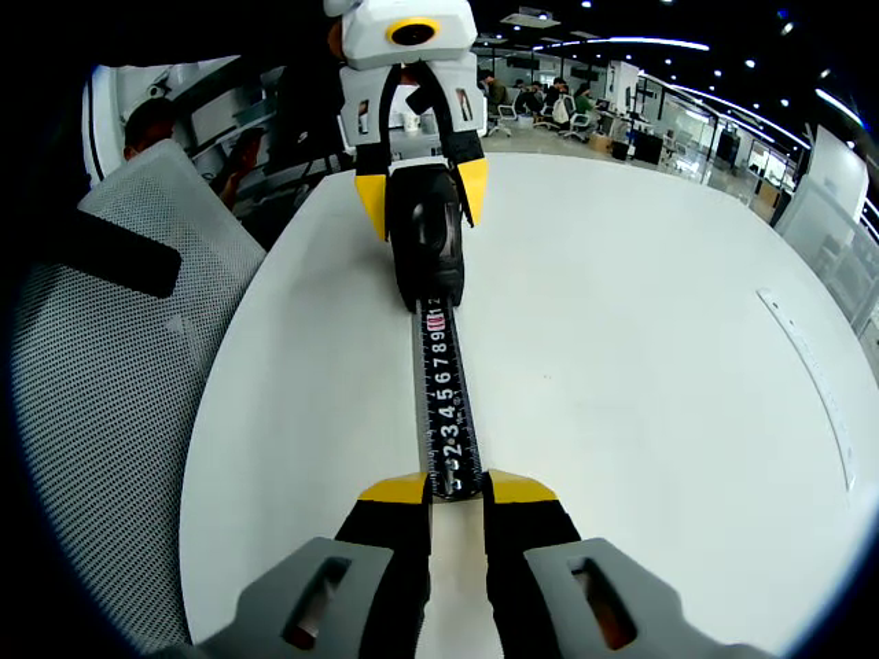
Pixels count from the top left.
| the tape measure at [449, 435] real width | 0.023 m |
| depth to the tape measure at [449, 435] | 0.129 m |
